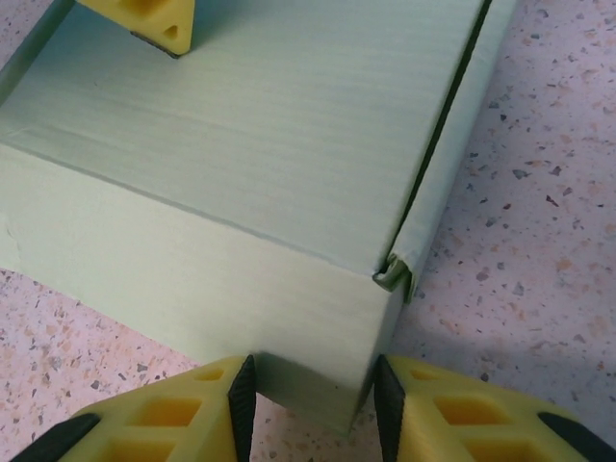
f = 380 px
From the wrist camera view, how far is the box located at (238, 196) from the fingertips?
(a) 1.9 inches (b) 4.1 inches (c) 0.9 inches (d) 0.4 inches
a
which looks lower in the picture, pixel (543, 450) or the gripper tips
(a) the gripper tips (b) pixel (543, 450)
b
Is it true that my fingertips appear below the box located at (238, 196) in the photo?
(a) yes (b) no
a
